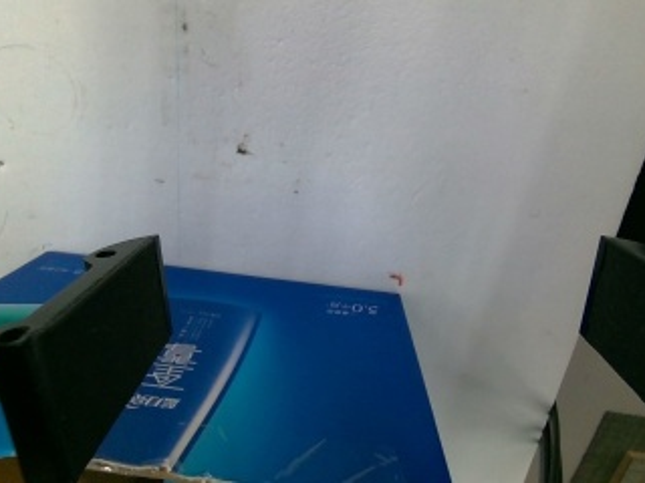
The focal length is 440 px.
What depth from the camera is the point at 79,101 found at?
26.7 cm

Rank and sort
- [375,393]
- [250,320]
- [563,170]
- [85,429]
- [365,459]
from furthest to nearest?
[563,170]
[250,320]
[375,393]
[365,459]
[85,429]

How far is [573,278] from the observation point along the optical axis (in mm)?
303

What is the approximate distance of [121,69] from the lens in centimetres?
26.0

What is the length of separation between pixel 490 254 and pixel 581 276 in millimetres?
70

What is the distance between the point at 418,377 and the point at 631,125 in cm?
20.8

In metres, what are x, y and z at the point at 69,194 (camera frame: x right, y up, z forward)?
(-0.165, 0.031, 0.287)

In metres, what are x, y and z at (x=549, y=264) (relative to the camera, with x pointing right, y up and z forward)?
(0.159, -0.016, 0.299)

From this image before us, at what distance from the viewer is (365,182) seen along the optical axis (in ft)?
0.921

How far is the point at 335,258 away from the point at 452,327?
10.2 centimetres

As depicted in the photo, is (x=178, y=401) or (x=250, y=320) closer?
(x=178, y=401)

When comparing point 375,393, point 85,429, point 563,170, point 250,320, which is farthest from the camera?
point 563,170

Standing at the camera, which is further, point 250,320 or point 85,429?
point 250,320

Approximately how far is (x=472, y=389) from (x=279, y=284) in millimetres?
174

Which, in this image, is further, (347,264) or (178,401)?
(347,264)

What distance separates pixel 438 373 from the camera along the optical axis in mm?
331

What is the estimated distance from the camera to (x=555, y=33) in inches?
9.77

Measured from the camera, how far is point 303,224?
0.291m

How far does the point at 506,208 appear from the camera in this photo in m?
0.286

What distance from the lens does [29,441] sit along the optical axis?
0.063 metres

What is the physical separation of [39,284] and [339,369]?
0.596 feet

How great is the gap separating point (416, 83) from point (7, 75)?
244mm

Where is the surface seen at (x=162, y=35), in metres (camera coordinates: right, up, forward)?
(-0.092, 0.119, 0.253)
